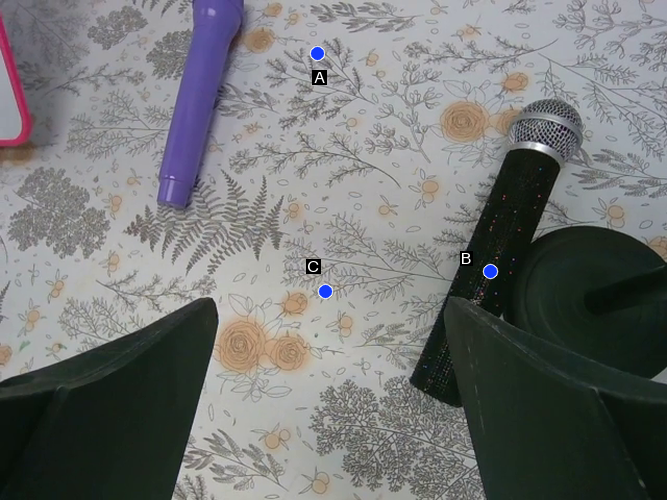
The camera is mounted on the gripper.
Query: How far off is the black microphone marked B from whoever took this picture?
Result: 10.9 inches
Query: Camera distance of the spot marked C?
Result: 13.1 inches
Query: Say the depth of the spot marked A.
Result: 15.5 inches
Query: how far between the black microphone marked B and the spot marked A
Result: 10.4 inches
